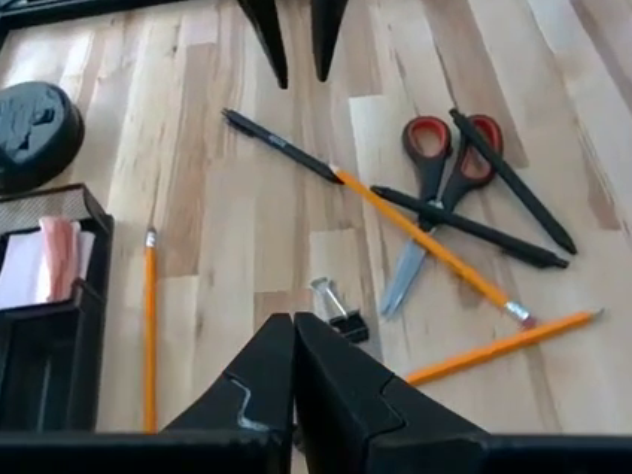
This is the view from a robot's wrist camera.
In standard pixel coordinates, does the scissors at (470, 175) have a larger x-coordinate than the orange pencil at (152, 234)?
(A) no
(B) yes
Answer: B
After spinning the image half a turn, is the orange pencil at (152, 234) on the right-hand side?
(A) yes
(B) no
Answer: A
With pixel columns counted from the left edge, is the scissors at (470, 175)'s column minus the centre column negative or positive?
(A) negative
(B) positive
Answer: B
